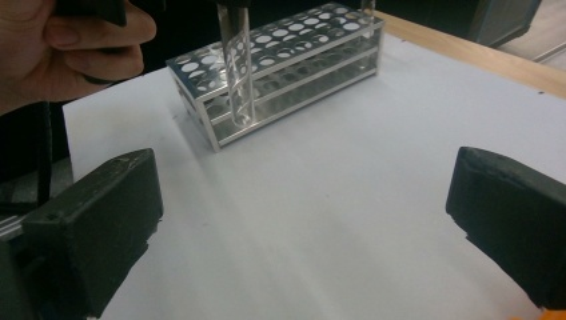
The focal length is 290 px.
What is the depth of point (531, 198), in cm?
6.2
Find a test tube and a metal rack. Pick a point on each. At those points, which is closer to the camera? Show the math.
Test tube: pixel (238, 92), depth ~ 16.0 cm
Metal rack: pixel (315, 50), depth ~ 31.4 cm
Compare the depths: 16.0 < 31.4
Answer: test tube
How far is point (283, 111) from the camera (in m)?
0.34
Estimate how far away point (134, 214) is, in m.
0.07
